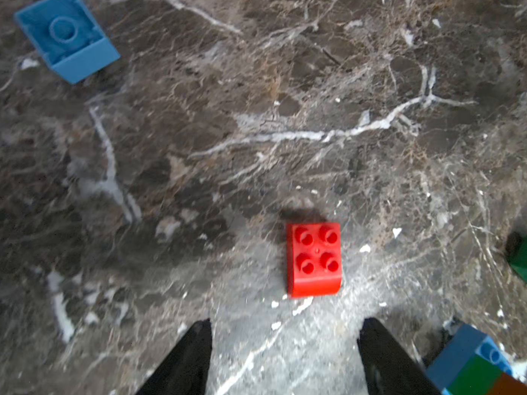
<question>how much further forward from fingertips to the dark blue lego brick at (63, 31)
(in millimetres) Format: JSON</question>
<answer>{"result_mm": 96}</answer>
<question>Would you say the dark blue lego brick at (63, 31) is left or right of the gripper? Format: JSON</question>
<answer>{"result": "left"}</answer>
